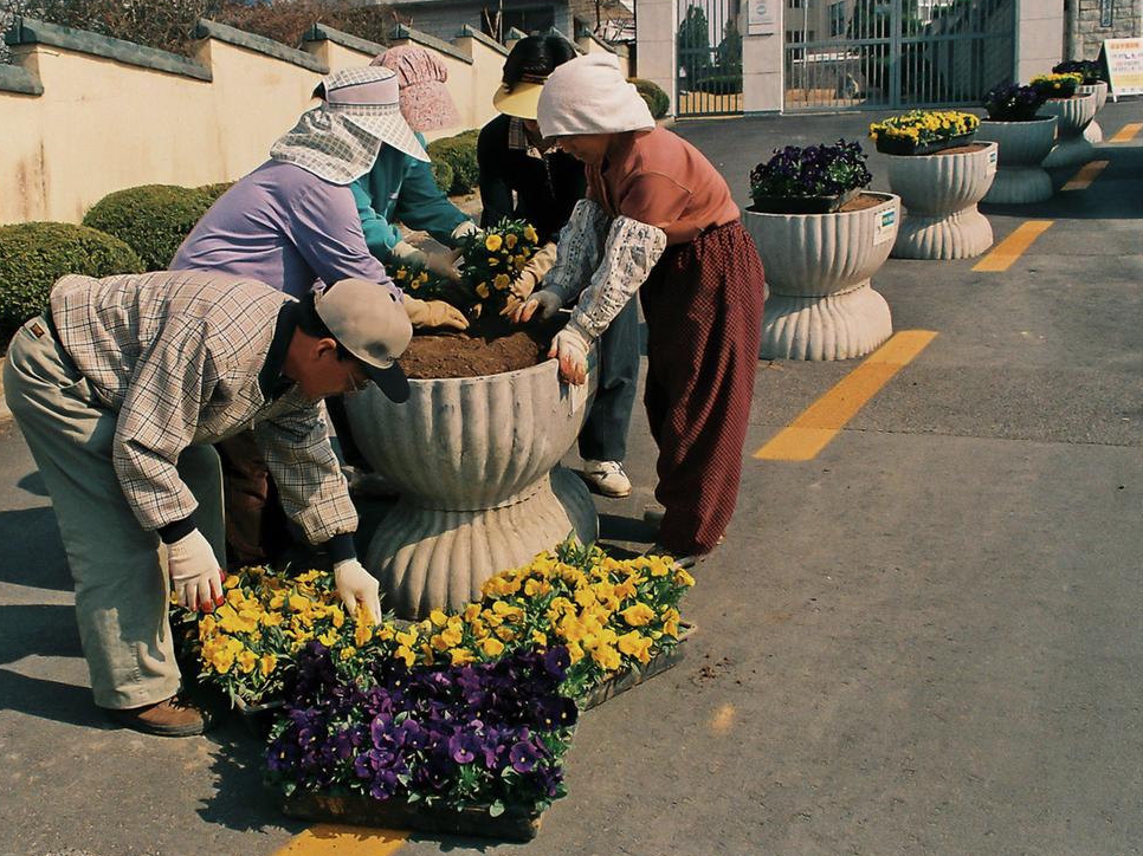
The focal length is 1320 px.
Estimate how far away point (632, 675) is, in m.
3.73
